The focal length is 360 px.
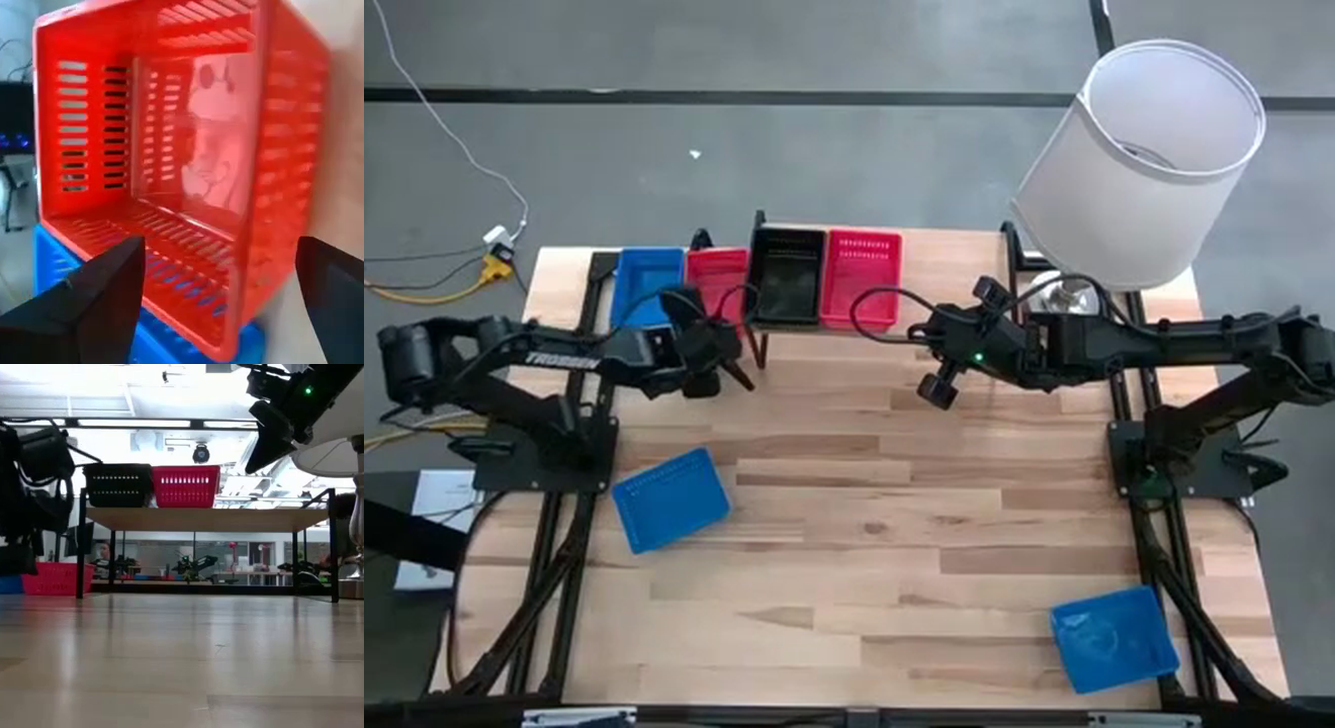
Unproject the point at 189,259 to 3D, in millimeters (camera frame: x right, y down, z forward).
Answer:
(3, 35, 164)

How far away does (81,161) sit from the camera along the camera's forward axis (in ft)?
0.694

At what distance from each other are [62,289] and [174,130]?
0.141 m

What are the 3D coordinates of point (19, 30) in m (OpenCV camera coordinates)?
(-1.060, -0.988, 2.413)

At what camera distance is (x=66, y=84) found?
0.198 m

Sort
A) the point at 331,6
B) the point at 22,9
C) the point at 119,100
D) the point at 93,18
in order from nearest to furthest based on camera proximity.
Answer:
the point at 331,6, the point at 93,18, the point at 119,100, the point at 22,9

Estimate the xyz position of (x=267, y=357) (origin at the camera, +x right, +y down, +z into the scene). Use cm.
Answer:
(4.2, 8.6, 17.2)

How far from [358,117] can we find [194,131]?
8.3cm

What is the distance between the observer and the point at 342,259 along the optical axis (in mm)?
84

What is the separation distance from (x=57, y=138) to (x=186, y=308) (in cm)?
12.1

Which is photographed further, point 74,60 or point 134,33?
point 74,60

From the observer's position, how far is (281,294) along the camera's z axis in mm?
161

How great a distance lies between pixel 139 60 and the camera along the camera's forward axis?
0.212 metres

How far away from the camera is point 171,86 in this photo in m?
0.198

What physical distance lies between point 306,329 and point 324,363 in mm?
15

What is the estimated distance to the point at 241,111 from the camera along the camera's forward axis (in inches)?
6.49

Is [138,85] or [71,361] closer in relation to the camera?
[71,361]

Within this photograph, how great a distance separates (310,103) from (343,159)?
0.084ft

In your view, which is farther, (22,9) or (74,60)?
(22,9)

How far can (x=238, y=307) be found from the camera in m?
0.109

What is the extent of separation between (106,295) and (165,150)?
5.62 inches

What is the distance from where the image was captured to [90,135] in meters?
0.212

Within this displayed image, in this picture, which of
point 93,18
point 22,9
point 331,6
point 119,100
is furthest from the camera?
point 22,9
